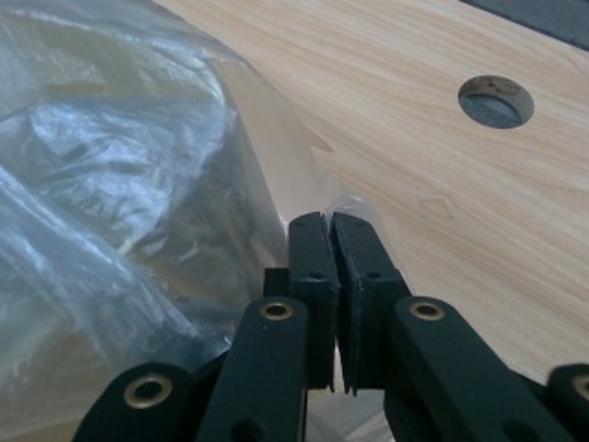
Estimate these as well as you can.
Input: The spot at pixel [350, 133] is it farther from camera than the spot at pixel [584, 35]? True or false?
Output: false
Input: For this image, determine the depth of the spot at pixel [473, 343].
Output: The distance from the camera to the spot at pixel [473, 343] comes out to 61 mm.
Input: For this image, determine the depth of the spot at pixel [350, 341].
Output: The photo places the spot at pixel [350, 341] at a depth of 80 mm.
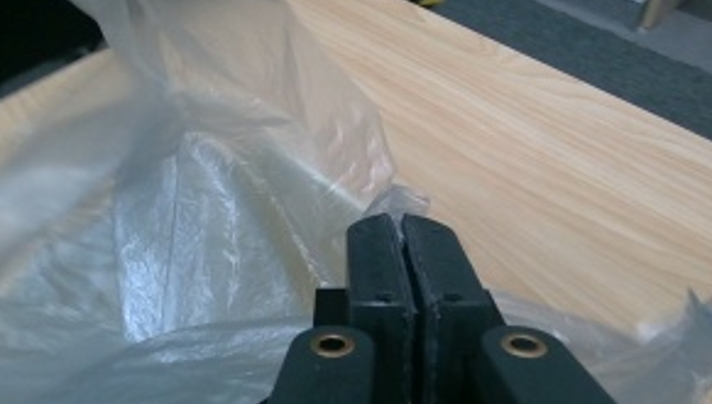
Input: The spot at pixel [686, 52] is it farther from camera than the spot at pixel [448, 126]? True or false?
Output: true
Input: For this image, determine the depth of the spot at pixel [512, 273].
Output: The distance from the camera to the spot at pixel [512, 273] comes out to 320 mm.
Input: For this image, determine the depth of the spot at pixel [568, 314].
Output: The photo places the spot at pixel [568, 314] at a depth of 299 mm.
